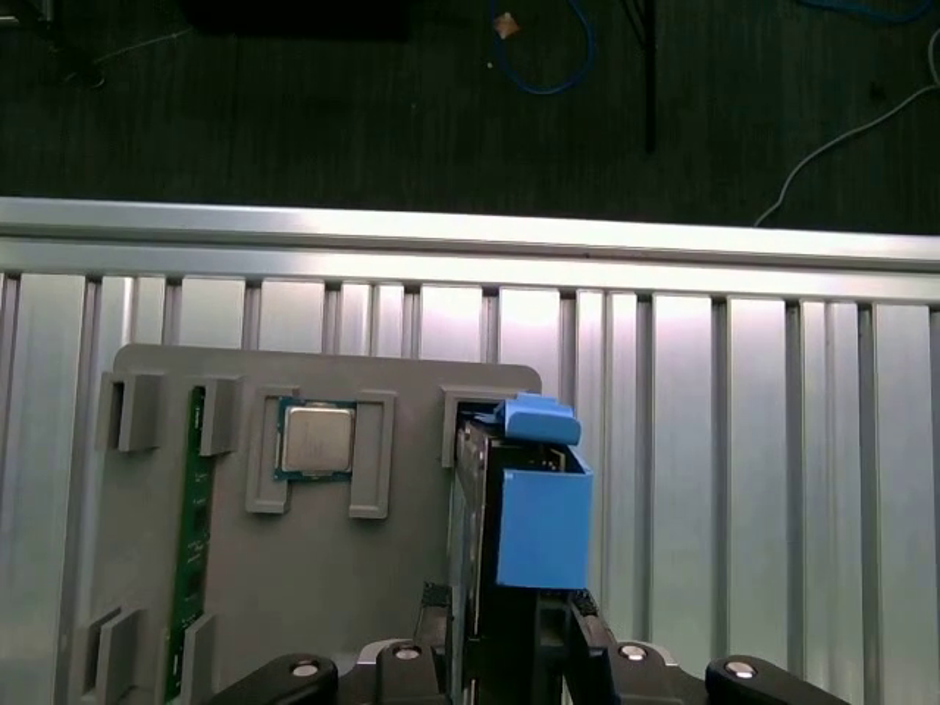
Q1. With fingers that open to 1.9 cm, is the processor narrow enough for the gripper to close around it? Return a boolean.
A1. false

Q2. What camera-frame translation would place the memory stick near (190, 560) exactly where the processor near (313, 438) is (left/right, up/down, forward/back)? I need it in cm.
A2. right 5.1, up 5.2 and forward 1.3

